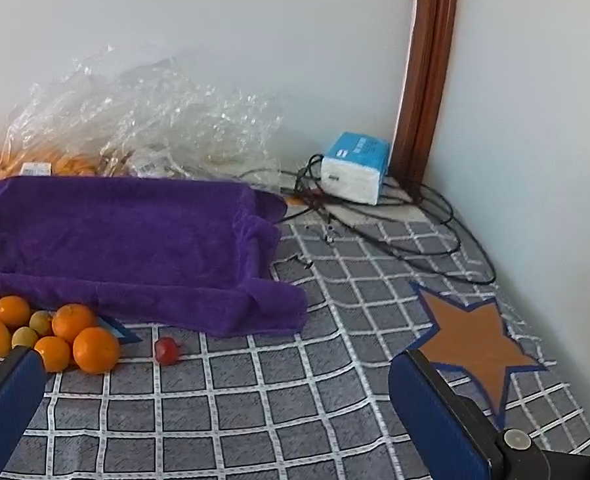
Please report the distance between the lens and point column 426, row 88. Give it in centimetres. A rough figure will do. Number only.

67

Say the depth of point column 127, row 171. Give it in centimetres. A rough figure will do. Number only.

51

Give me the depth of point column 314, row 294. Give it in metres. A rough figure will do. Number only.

0.41

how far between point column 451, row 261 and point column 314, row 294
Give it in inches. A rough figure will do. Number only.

9

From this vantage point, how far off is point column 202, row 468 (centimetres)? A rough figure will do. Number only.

25

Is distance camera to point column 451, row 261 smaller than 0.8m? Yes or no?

yes

